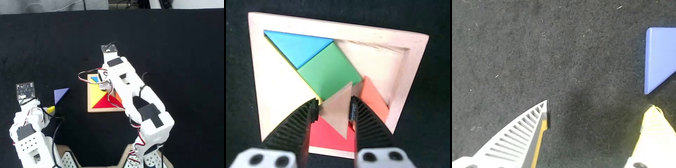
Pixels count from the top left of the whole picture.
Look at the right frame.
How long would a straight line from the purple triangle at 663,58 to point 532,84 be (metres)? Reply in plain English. I get 0.096m.
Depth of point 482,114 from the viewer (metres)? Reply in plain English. About 0.146m.
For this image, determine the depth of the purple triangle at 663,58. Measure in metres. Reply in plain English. About 0.124m from the camera.
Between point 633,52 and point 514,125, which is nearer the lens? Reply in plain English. Closer: point 514,125
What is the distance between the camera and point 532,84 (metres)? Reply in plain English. 0.143m from the camera.
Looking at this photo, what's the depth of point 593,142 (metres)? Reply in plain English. It's about 0.134m away.
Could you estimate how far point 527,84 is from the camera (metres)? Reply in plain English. 0.144m from the camera.
